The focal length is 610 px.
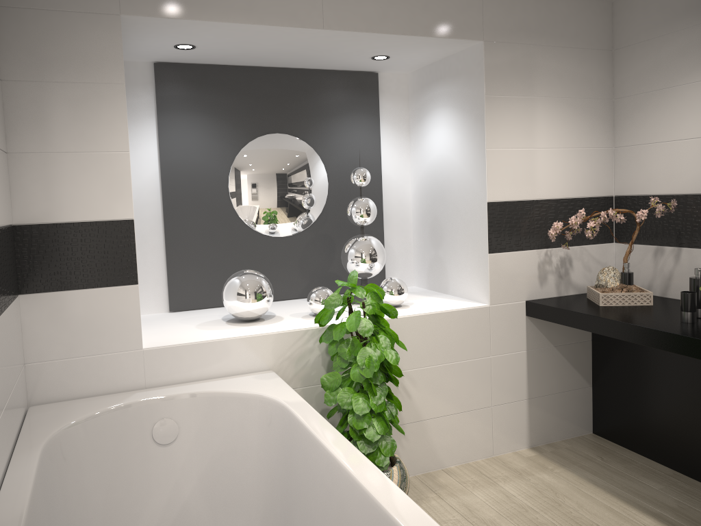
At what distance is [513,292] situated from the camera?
11.0 ft

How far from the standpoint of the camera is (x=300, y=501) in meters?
2.12

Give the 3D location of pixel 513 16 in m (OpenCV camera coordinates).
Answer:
(0.87, -1.21, 3.24)

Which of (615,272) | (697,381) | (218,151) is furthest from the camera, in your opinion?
(218,151)

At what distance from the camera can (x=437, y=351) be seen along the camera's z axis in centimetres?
317

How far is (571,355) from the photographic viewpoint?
11.6 feet

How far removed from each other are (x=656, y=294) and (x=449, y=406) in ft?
4.30

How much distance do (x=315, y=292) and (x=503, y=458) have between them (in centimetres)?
139

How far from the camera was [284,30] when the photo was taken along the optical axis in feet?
9.27

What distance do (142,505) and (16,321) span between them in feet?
2.89

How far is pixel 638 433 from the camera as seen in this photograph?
330 cm

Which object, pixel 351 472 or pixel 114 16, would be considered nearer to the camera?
pixel 351 472

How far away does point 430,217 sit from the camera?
380 cm

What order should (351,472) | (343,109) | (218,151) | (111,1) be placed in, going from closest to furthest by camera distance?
1. (351,472)
2. (111,1)
3. (218,151)
4. (343,109)

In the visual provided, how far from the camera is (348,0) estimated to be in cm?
288

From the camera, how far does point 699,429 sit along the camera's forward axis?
9.70ft

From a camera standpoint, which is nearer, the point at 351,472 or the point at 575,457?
the point at 351,472

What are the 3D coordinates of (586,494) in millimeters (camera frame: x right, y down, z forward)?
(1128, 1201, 2903)

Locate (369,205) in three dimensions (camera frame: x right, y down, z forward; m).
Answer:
(0.11, -0.21, 3.45)

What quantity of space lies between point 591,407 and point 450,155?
1.72 m

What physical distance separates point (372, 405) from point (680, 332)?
4.32 ft

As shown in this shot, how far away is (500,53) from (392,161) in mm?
1015

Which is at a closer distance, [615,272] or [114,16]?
[114,16]
